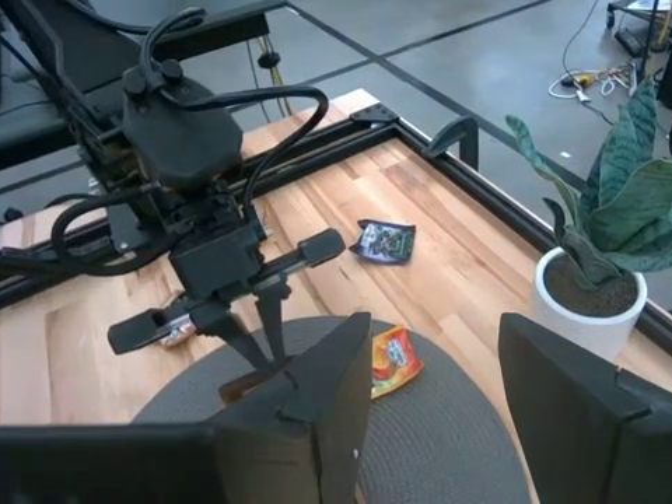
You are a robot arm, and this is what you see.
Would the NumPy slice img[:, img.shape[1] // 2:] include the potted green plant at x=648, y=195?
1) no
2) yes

2

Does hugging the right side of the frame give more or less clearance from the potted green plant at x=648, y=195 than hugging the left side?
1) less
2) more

1

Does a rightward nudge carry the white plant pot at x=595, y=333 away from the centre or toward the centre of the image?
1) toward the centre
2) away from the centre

2

